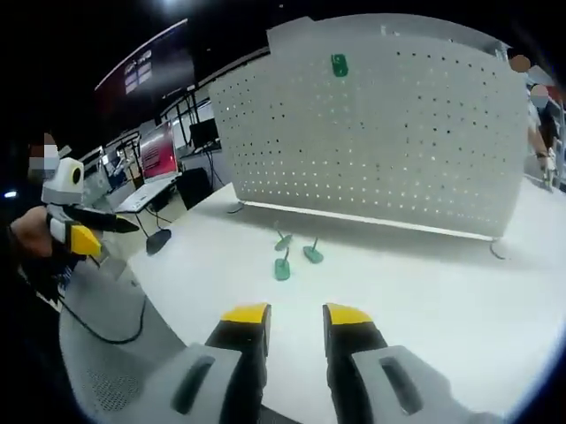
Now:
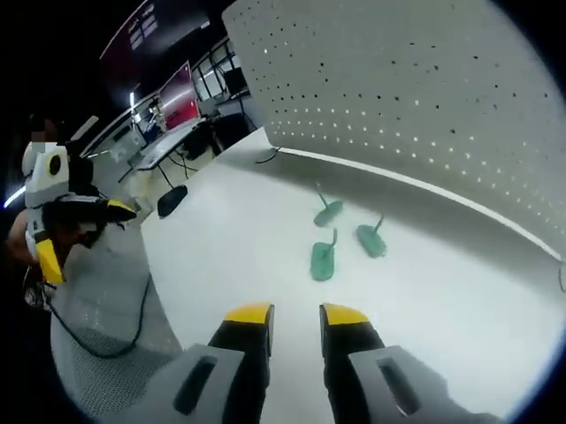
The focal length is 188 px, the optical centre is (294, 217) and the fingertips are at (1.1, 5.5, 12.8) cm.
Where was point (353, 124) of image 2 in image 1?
[309, 182]
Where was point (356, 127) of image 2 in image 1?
[312, 184]
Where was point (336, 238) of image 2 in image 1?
[287, 254]
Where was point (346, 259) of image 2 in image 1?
[297, 266]
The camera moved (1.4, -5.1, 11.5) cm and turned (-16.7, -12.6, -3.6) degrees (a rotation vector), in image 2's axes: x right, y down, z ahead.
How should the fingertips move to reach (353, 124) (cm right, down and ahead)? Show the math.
In image 1: (309, 182)
Lens distortion: too large to triangulate
Depth by eye ≈ 24.4 cm
Right of the camera ≈ 8.8 cm
Down from the camera ≈ -13.8 cm
From the fingertips = (right, down, depth) - fingertips = (8.8, -13.8, 24.4) - (1.1, 5.5, 12.8) = (7.7, -19.3, 11.6) cm
Between the fingers? no
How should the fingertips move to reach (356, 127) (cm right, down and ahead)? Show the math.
In image 1: (312, 184)
Lens distortion: too large to triangulate
Depth by eye ≈ 24.5 cm
Right of the camera ≈ 9.3 cm
Down from the camera ≈ -13.3 cm
From the fingertips = (right, down, depth) - fingertips = (9.3, -13.3, 24.5) - (1.1, 5.5, 12.8) = (8.2, -18.8, 11.7) cm
Between the fingers? no
